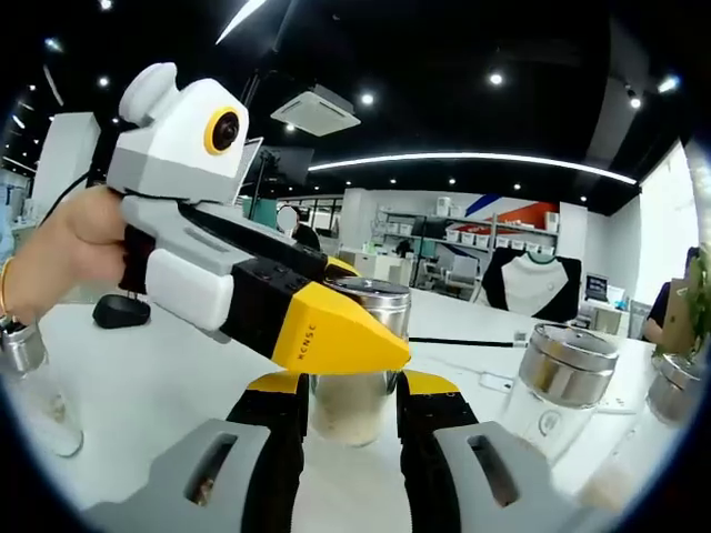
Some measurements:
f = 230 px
Relative to the camera, the curved light strip at (479, 156) sits at a depth of 289.2 centimeters.
The camera sees the surface at (400, 363) at a depth of 7.9 centimeters.
Measured point to point, the surface at (420, 307) and the curved light strip at (479, 156) are 336.1 centimeters apart.
